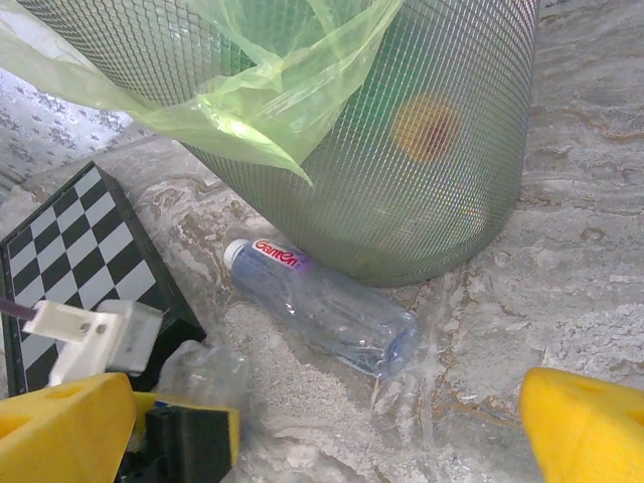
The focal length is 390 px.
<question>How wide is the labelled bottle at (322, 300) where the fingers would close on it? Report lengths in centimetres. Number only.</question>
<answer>5.3</answer>
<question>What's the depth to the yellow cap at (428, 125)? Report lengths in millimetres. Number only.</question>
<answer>178</answer>
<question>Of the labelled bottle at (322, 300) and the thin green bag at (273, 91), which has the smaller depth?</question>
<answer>thin green bag</answer>
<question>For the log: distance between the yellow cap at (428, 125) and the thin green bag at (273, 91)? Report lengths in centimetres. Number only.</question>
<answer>7.9</answer>
